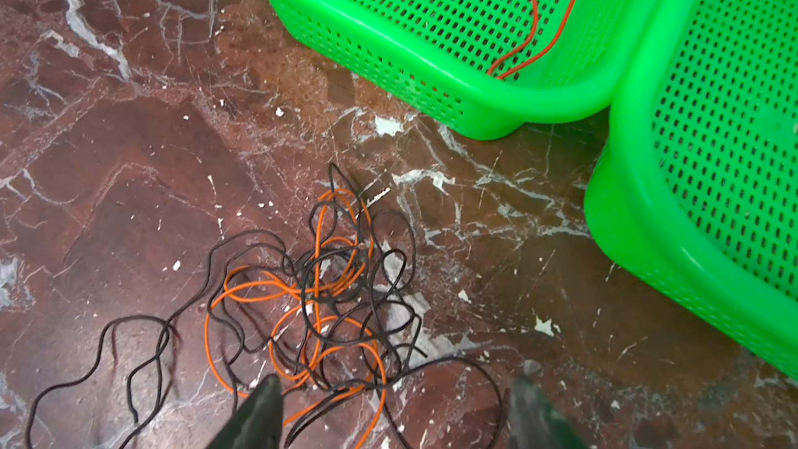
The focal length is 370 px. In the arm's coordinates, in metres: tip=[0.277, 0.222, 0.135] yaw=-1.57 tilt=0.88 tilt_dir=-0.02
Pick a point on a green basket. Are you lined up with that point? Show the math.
Green basket: pixel (758, 198)
Where the gripper would land if it went straight down: (383, 371)
Error right in the image ≈ 0.248 m
Error up in the image ≈ 0.093 m
Image right, in the arm's axes = (cos(yaw), sin(yaw)) = (cos(-1.57), sin(-1.57)) = (0.001, -1.000)
Image up, in the arm's axes = (-sin(yaw), cos(yaw)) = (1.000, 0.001)
Move = error right × image right + error up × image up = 0.248 × (0.001, -1.000) + 0.093 × (1.000, 0.001) = (0.093, -0.248) m
New position = tip + move = (0.277, 0.222) + (0.093, -0.248) = (0.370, -0.026) m
Distance to move = √(0.093² + (-0.248)²) = 0.265 m
Lined up (within 0.02 m)? 0.265 ≥ 0.02, so no
